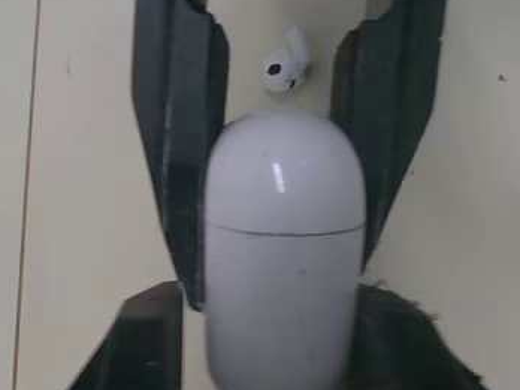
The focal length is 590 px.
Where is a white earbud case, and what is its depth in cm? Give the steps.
Pixel: (283, 327)
Edge pixels: (205, 261), (362, 265)
Span in the image = sqrt((362 - 205)^2 + (265 - 261)^2) = 157 px
Actual span ≈ 2.1 cm
Depth = focal length * actual span / span in the image = 590 * 2.1 / 157 = 7.9 cm
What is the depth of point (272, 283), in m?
0.076
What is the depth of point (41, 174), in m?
0.277
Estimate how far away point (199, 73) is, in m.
0.095
